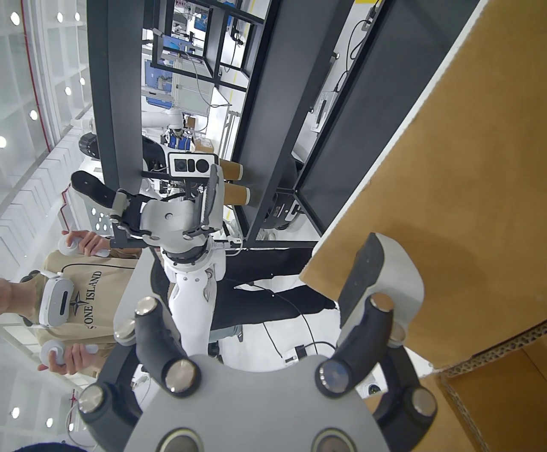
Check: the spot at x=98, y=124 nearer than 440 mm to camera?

yes

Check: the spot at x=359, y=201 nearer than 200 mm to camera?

yes

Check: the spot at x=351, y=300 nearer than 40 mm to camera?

no

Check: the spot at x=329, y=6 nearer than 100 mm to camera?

no

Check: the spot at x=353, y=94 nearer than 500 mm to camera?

no

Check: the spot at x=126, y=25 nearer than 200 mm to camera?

no

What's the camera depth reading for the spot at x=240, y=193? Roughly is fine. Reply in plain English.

Roughly 604 mm from the viewpoint.

